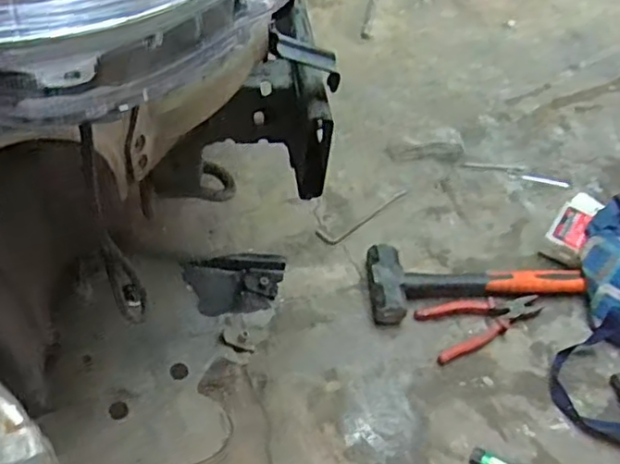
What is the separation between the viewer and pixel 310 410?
89.5cm

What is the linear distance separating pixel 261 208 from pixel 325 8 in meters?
0.667

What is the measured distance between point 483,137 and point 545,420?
0.568 metres

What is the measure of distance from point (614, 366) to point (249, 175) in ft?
2.154

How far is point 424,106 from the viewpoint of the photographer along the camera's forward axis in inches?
48.87

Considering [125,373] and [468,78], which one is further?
[468,78]

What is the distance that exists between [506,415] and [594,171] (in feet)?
1.675

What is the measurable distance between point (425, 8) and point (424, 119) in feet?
1.464

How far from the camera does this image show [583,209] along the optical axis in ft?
3.653

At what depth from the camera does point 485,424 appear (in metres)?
0.895

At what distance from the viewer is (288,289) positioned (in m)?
1.011

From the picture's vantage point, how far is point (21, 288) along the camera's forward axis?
23.46 inches

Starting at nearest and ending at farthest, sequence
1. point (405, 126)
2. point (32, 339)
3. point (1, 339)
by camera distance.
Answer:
point (1, 339), point (32, 339), point (405, 126)

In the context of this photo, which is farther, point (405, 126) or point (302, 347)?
point (405, 126)

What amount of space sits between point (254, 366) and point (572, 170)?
675mm

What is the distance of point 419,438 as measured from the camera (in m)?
0.879

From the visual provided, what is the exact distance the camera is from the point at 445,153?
1192 millimetres

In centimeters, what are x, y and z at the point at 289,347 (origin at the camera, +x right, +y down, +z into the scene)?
(-3.1, 17.0, 95.5)

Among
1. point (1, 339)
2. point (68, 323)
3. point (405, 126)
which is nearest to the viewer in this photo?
point (1, 339)

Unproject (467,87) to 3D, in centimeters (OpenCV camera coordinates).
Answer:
(35.0, -32.1, 146.6)

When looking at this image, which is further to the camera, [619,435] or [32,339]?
[619,435]

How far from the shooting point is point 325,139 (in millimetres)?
695

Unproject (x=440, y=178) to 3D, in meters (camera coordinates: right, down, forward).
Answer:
(0.232, -0.095, 1.173)
